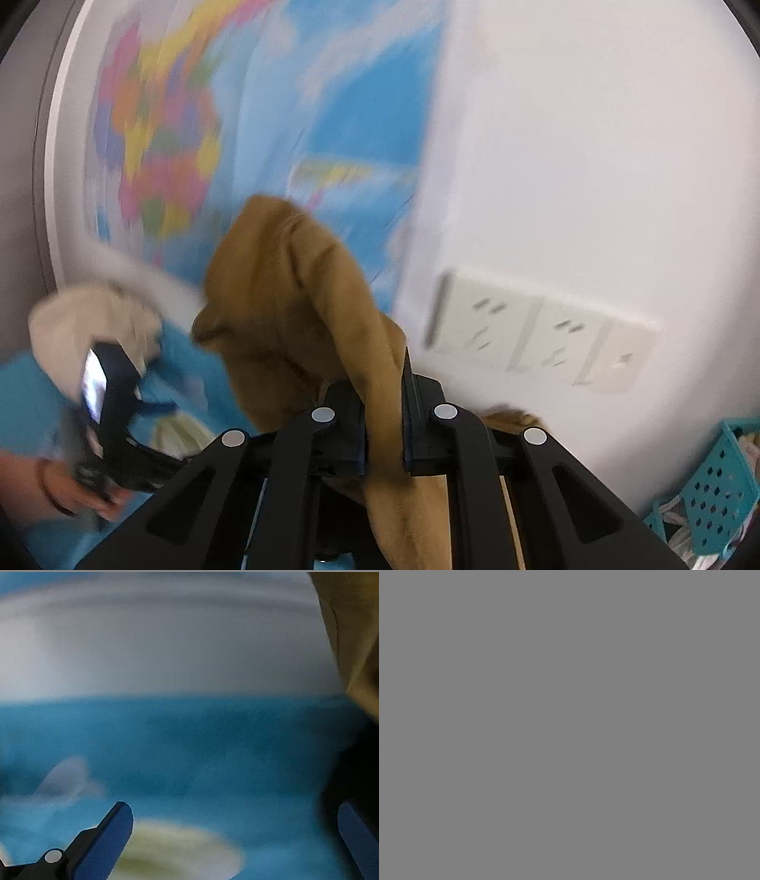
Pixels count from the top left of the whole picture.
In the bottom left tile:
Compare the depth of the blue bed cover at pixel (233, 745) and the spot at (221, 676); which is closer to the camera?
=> the blue bed cover at pixel (233, 745)
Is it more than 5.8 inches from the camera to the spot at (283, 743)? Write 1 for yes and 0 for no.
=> 1
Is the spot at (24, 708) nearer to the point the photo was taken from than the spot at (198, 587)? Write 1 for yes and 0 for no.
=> 0
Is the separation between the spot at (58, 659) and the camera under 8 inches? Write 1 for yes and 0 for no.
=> 0
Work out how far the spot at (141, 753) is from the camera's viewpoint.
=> 9.7 inches
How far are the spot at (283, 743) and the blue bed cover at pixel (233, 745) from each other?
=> 2.1 inches
